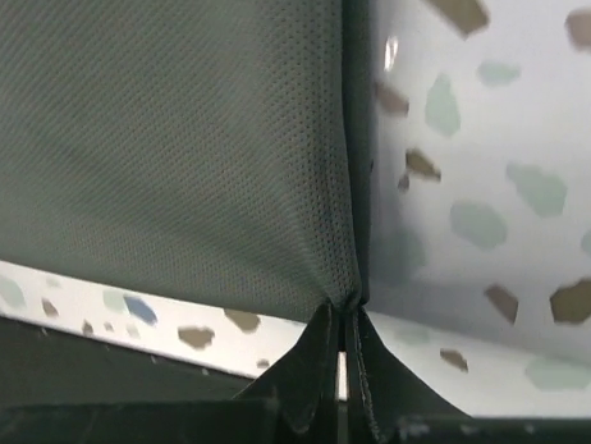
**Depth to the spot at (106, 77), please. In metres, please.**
From where the picture was taken, the spot at (106, 77) is about 0.142 m away.

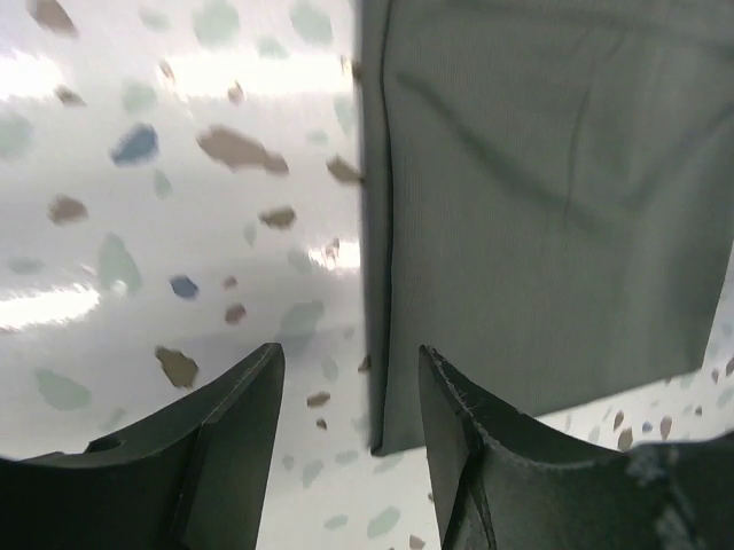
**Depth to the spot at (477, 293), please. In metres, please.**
From where the picture was taken, the spot at (477, 293) is about 0.213 m away.

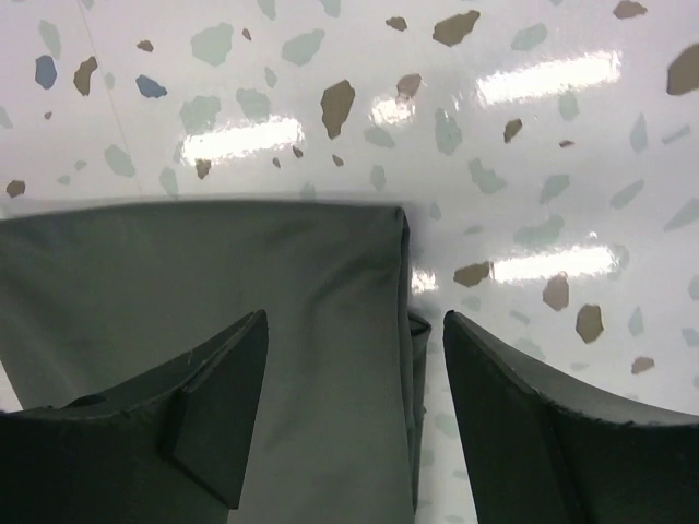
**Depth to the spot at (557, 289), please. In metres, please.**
From where the picture was taken, the spot at (557, 289) is about 0.203 m away.

